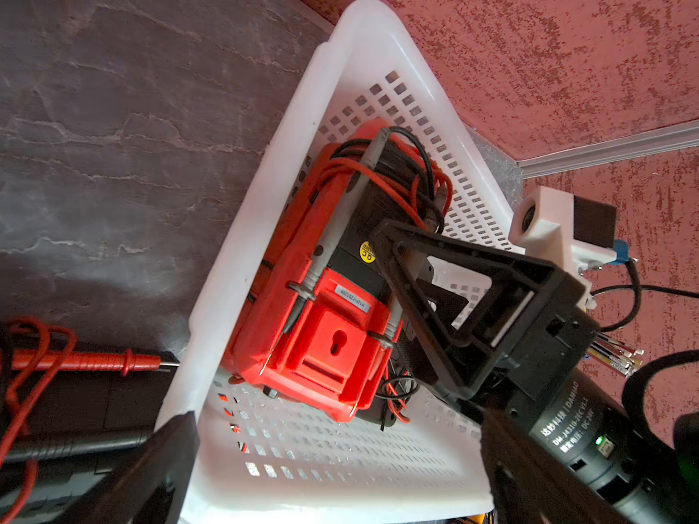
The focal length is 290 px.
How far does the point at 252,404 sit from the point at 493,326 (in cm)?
15.0

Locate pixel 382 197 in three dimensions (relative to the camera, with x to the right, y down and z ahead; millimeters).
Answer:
(20, -38, 185)

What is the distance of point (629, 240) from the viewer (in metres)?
0.58

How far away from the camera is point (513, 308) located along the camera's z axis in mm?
127

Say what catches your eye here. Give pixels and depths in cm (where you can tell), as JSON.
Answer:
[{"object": "red multimeter", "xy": [330, 336], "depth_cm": 15.7}, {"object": "round yellow sticker", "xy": [368, 252]}, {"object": "white label", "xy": [351, 299], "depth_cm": 17.2}]

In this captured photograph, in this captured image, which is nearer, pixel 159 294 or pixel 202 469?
pixel 202 469

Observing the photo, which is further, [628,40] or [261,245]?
[628,40]

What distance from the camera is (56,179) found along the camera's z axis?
15.2 centimetres

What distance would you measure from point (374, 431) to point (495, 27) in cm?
40.2

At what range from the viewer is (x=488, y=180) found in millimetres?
278

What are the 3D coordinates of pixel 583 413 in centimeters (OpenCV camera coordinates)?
(10.7, 6.5, 14.0)

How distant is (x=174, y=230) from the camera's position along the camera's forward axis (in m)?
0.19

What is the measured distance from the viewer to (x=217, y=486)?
0.364ft

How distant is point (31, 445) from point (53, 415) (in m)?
0.01

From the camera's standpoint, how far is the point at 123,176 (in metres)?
0.17

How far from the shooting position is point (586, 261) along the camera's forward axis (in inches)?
6.96

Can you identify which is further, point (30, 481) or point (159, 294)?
point (159, 294)

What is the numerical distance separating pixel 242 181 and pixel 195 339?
0.485 ft
